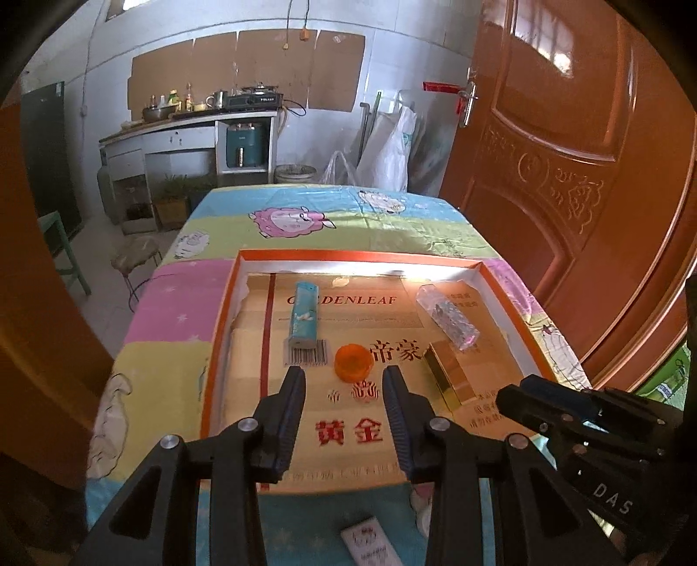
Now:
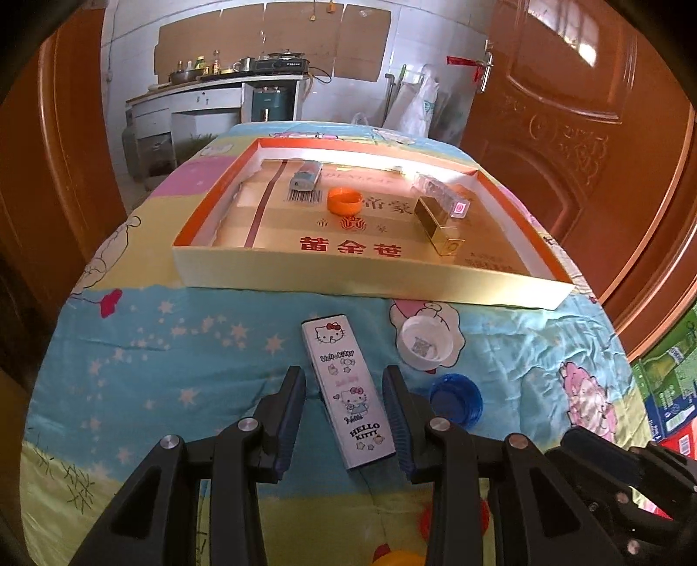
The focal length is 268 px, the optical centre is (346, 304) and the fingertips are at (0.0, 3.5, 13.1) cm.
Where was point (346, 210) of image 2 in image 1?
[356, 374]
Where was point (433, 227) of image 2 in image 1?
[445, 383]
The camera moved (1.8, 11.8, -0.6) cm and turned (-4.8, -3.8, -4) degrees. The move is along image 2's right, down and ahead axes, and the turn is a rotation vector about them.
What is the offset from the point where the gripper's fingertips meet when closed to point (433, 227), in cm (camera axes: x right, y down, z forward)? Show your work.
In image 1: (445, 383)
Lens distortion: too large to triangulate
Depth by eye: about 20.8 cm
Right of the camera: about 7.2 cm
Down from the camera: about -6.4 cm
Offset = (right, down, depth) - fingertips = (7.2, -6.4, 20.8) - (0.0, 3.5, 13.1) = (7.2, -9.9, 7.7) cm
Between the fingers? no
